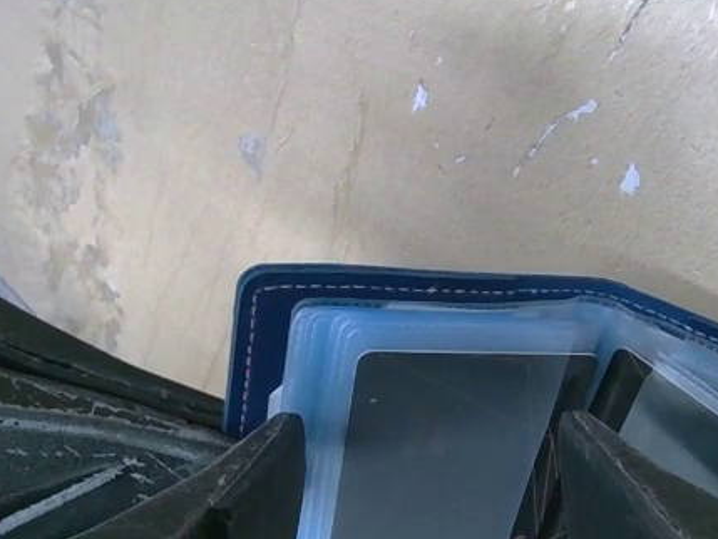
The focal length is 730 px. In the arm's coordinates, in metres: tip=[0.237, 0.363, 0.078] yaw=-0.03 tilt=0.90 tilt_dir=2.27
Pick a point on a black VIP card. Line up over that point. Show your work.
Black VIP card: pixel (452, 409)
Where the gripper would land: (462, 410)
Offset right in the picture ≈ -0.003 m
Offset up in the picture ≈ 0.000 m
Picture right, in the arm's axes = (cos(yaw), sin(yaw)) = (cos(-0.03), sin(-0.03)) = (1.000, -0.030)
Picture up, in the arm's axes = (-sin(yaw), cos(yaw)) = (0.030, 1.000)
Move = offset right × picture right + offset up × picture up = -0.003 × (1.000, -0.030) + 0.000 × (0.030, 1.000) = (-0.003, 0.000) m
New position = tip + move = (0.237, 0.363) + (-0.003, 0.000) = (0.234, 0.363) m
Distance to move = √((-0.003)² + 0.000²) = 0.003 m
Lined up before moving (within 0.02 m)? 0.003 < 0.02, so yes
